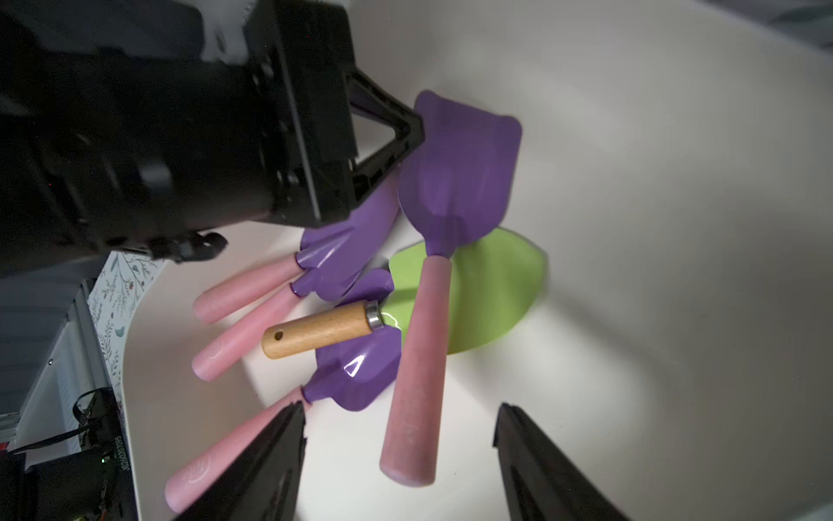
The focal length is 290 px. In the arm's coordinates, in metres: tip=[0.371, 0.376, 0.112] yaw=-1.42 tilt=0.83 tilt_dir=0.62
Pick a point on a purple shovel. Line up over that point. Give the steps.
Purple shovel: pixel (421, 351)
Going straight down, the gripper lands at: (443, 400)
Offset right in the picture ≈ -0.010 m
Offset up in the picture ≈ 0.019 m
Picture right, in the arm's axes = (cos(yaw), sin(yaw)) = (cos(-1.42), sin(-1.42)) = (0.150, -0.989)
Picture up, in the arm's axes = (-sin(yaw), cos(yaw)) = (0.989, 0.150)
Move = offset right * picture right + offset up * picture up = -0.010 * (0.150, -0.989) + 0.019 * (0.989, 0.150) = (0.017, 0.013) m
New position = tip + move = (0.371, 0.376) + (0.017, 0.013) = (0.388, 0.389) m
Length of the move = sqrt(0.017^2 + 0.013^2) = 0.021 m
Lined up before the move (within 0.02 m)? 0.021 >= 0.02, so no
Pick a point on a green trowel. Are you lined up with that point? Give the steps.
Green trowel: pixel (491, 288)
Going straight down, the gripper lands at: (443, 400)
Offset right in the picture ≈ 0.016 m
Offset up in the picture ≈ 0.051 m
Picture right, in the arm's axes = (cos(yaw), sin(yaw)) = (cos(-1.42), sin(-1.42)) = (0.150, -0.989)
Picture up, in the arm's axes = (-sin(yaw), cos(yaw)) = (0.989, 0.150)
Move = offset right * picture right + offset up * picture up = 0.016 * (0.150, -0.989) + 0.051 * (0.989, 0.150) = (0.053, -0.008) m
New position = tip + move = (0.371, 0.376) + (0.053, -0.008) = (0.424, 0.368) m
Length of the move = sqrt(0.053^2 + (-0.008)^2) = 0.054 m
Lined up (within 0.02 m)? 0.054 >= 0.02, so no
